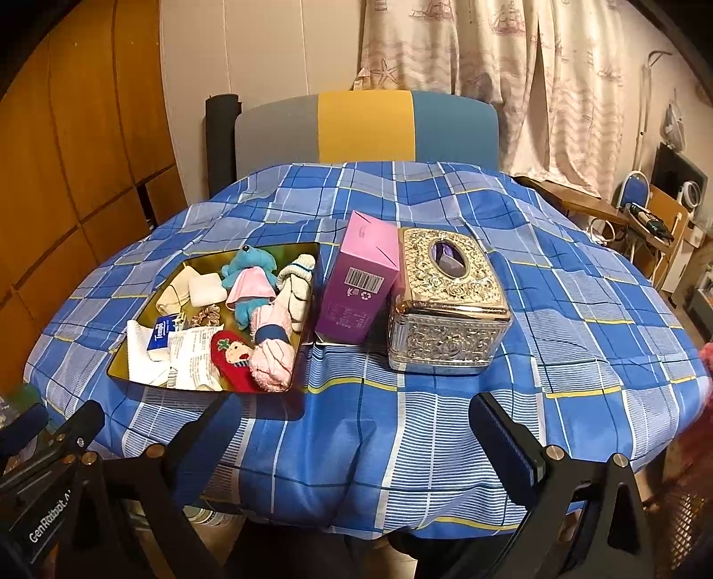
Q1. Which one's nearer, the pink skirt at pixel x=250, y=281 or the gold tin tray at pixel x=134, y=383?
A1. the gold tin tray

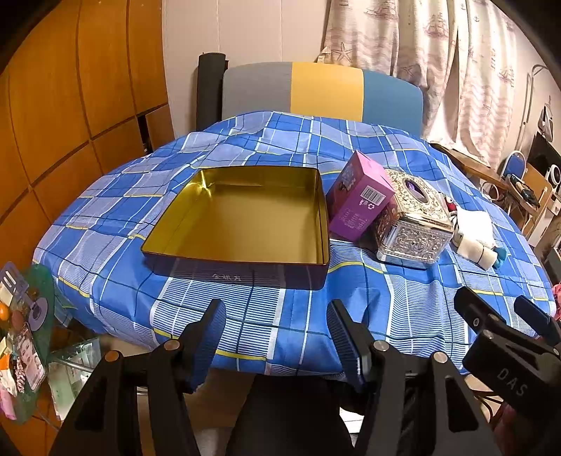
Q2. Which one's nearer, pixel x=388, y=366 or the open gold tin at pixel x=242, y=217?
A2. pixel x=388, y=366

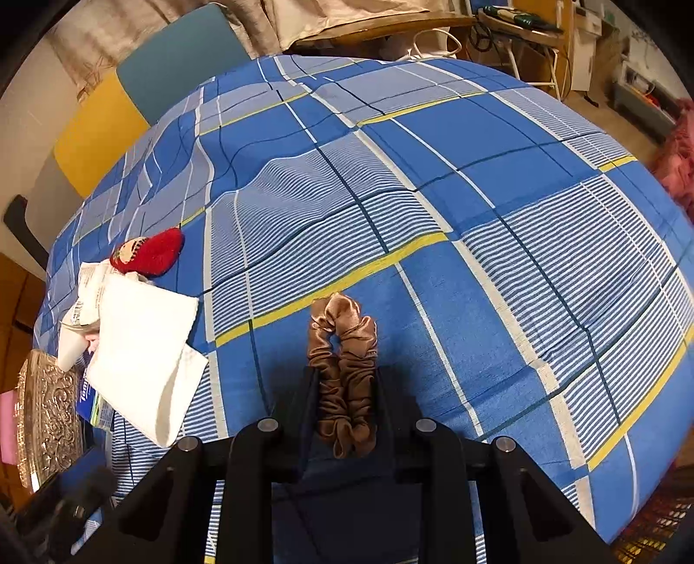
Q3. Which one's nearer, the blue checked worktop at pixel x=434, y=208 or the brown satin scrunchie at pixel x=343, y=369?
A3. the brown satin scrunchie

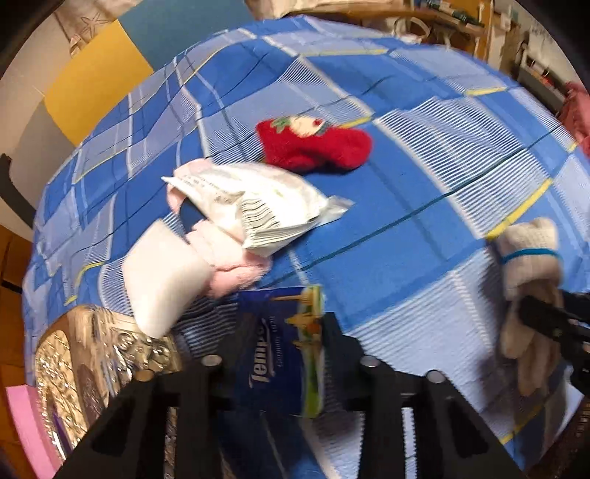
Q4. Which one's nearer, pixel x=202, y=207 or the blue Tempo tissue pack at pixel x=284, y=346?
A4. the blue Tempo tissue pack at pixel x=284, y=346

